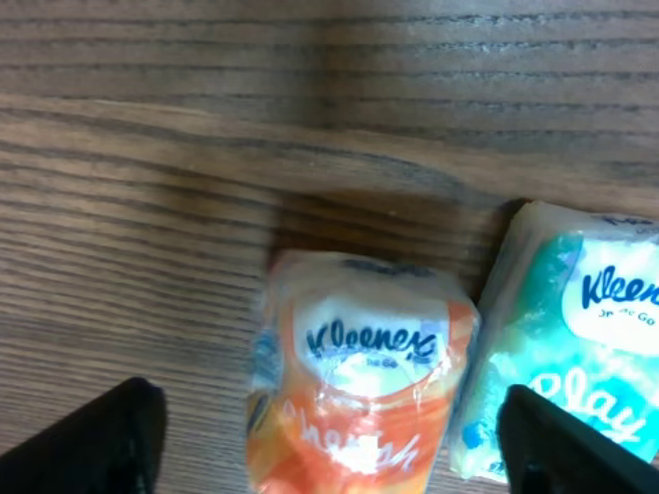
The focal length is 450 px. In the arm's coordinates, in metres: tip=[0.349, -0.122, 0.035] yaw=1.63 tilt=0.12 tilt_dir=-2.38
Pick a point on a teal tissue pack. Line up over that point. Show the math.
Teal tissue pack: pixel (621, 302)
Spot straight below the gripper: (329, 366)
Error right in the image: about 0.064 m
Error up in the image: about 0.020 m
Image right, in the arm's axes = (cos(yaw), sin(yaw)) = (cos(1.63), sin(1.63)) = (-0.059, 0.998)
Image up, in the arm's axes = (-sin(yaw), cos(yaw)) = (-0.998, -0.059)
Move = error right * image right + error up * image up = 0.064 * (-0.059, 0.998) + 0.020 * (-0.998, -0.059) = (-0.024, 0.063) m
Target = tip + move = (0.349, -0.122) + (-0.024, 0.063) = (0.325, -0.059) m
Distance to move = sqrt((-0.024)^2 + 0.063^2) = 0.067 m
Lined up to begin with (within 0.02 m)? 0.067 >= 0.02, so no
